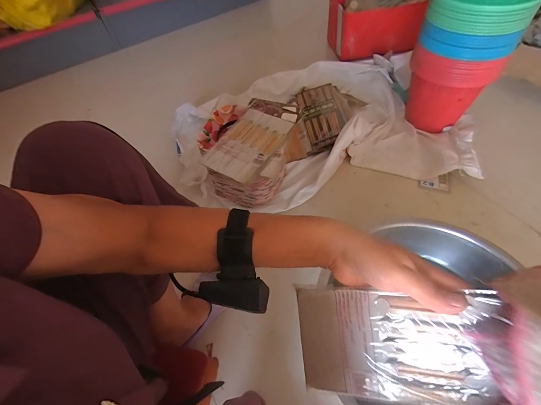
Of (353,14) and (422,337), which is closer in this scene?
(422,337)

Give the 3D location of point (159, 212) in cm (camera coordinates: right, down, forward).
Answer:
(-11.6, 1.0, 28.4)

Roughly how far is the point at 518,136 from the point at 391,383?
102.3 cm

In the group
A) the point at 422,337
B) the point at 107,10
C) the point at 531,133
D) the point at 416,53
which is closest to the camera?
the point at 422,337

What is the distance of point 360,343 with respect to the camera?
0.285 m

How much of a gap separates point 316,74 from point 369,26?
0.982ft

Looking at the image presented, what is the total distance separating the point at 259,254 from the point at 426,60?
78.3 centimetres

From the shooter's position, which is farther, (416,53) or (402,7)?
(402,7)

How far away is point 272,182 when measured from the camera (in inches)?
26.53

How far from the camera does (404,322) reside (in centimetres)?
26.6

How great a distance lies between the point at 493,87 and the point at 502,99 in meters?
0.052

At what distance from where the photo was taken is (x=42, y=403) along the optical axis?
173 mm

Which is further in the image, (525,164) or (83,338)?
(525,164)

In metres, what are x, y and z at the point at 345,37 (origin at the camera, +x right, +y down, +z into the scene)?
(0.301, -0.663, 1.091)

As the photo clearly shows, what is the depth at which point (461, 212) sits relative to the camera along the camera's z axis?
71.5cm

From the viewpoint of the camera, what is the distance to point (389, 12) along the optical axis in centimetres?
102.8

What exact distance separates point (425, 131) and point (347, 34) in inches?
20.12

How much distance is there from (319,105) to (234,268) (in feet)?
2.467

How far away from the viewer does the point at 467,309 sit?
0.769 feet

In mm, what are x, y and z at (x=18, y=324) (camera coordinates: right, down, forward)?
(-154, 75, 166)

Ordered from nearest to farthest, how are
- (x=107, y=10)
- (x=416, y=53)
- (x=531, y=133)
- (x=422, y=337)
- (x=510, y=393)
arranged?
(x=510, y=393) < (x=422, y=337) < (x=416, y=53) < (x=531, y=133) < (x=107, y=10)

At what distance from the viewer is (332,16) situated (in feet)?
3.883

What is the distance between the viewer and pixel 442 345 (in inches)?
10.02
